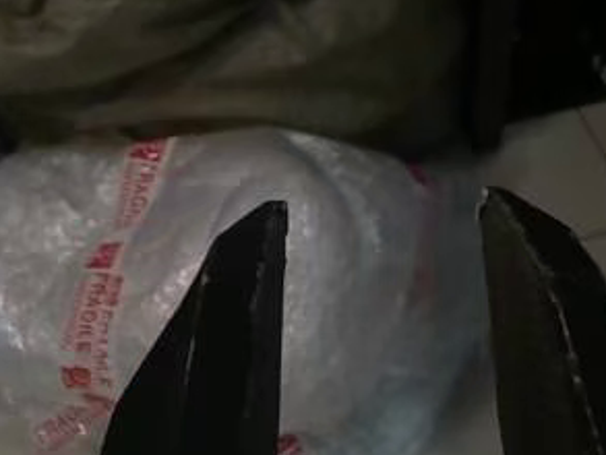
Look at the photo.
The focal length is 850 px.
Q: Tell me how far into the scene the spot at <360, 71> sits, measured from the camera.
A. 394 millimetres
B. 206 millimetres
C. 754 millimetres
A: C
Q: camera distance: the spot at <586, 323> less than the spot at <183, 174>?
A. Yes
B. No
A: A
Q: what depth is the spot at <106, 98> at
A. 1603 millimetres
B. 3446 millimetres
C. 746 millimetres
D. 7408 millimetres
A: C
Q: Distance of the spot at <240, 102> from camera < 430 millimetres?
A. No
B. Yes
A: A
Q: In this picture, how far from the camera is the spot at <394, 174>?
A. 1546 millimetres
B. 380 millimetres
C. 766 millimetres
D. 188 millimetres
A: C
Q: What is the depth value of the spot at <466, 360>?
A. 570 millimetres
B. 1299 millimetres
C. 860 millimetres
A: C
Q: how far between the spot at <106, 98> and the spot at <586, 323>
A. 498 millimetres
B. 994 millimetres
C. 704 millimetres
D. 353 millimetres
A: C
